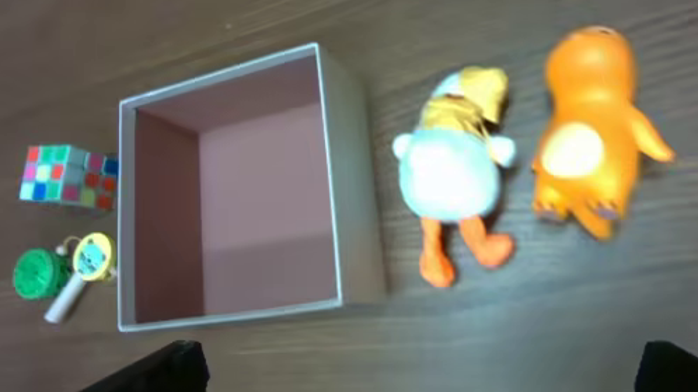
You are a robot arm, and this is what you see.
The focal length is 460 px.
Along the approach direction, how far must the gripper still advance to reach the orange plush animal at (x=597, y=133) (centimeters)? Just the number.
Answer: 21
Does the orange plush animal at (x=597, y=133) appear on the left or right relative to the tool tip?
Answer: right
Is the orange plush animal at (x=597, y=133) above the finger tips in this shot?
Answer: yes
